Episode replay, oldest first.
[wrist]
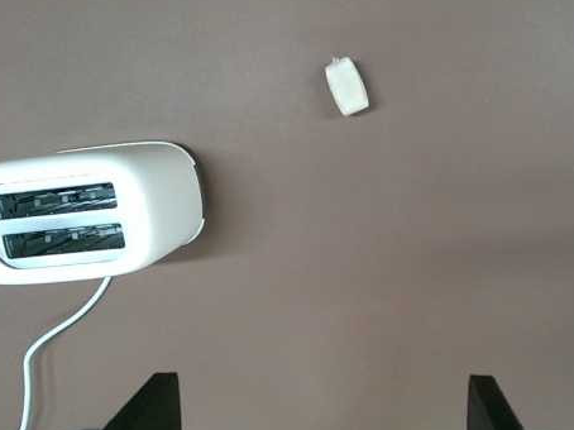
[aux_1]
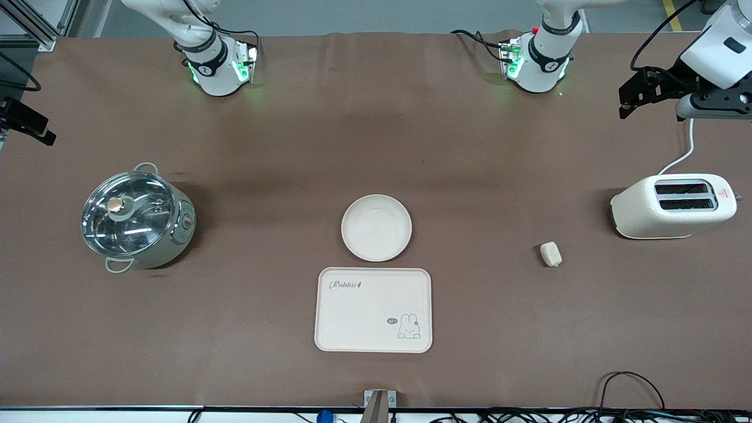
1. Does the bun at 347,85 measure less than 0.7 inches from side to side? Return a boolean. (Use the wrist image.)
False
